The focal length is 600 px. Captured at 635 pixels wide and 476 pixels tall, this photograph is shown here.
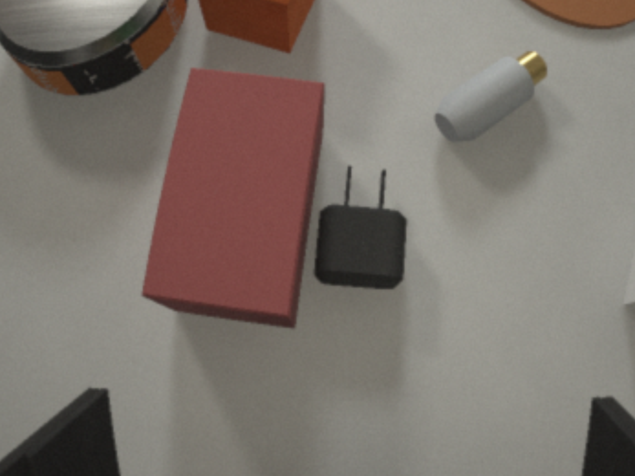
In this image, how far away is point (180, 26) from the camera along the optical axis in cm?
24.1

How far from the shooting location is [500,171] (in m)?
0.23

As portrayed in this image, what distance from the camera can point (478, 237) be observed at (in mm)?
226

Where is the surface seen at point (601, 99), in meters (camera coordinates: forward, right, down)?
(0.240, 0.126, -0.062)

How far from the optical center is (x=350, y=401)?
212 millimetres

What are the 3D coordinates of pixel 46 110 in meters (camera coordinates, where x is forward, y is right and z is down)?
(0.238, -0.119, -0.054)

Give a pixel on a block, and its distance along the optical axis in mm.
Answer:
(238, 198), 182 mm

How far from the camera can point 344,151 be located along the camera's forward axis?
0.23 metres

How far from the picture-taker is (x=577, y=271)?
8.78 inches

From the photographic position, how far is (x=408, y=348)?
217 mm

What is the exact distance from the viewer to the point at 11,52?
210mm

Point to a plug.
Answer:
(361, 244)
